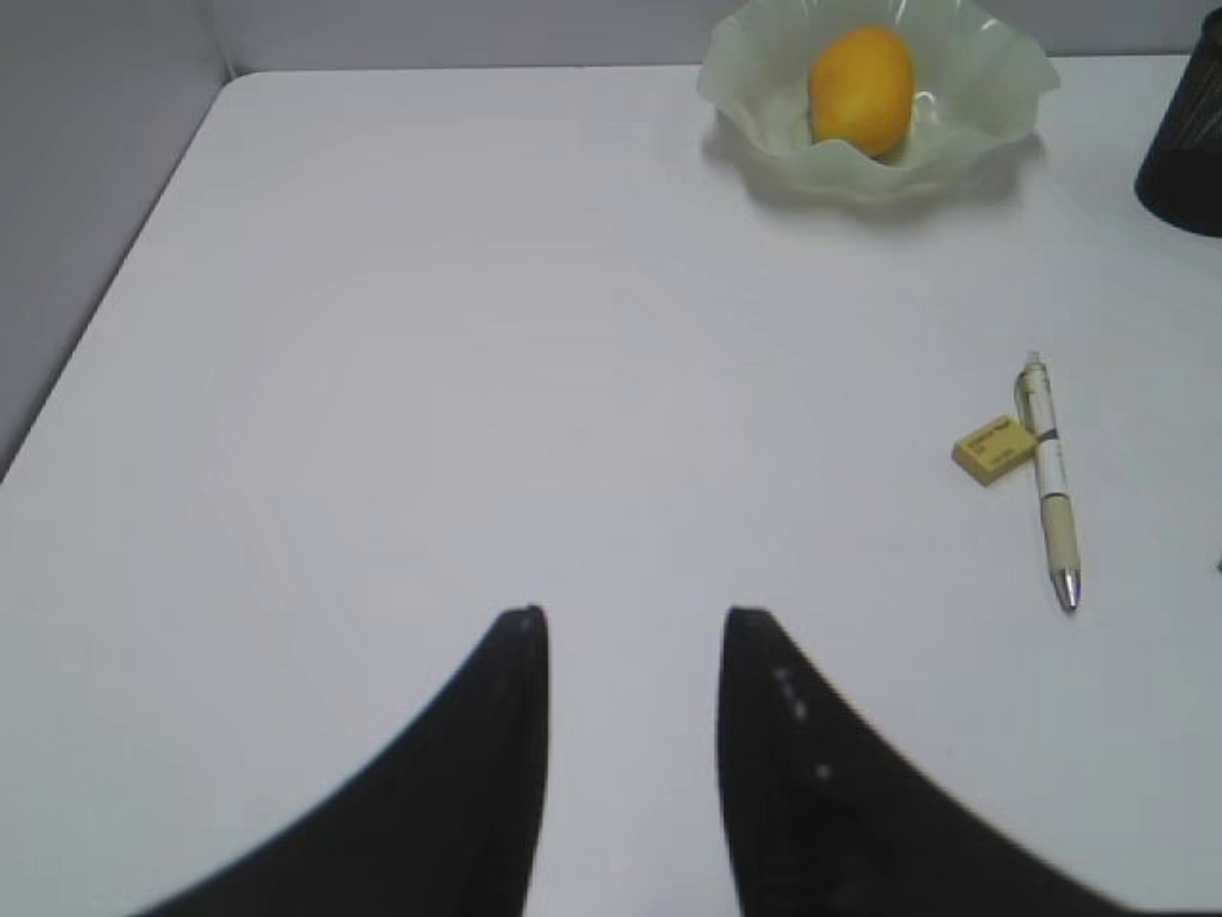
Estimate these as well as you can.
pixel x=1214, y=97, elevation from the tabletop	3 inches
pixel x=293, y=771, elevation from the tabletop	0 inches
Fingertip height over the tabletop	9 inches
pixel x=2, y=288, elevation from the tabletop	2 inches
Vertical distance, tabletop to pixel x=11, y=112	4 inches
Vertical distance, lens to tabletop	14 inches
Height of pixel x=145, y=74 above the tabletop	2 inches
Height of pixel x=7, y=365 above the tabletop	1 inch
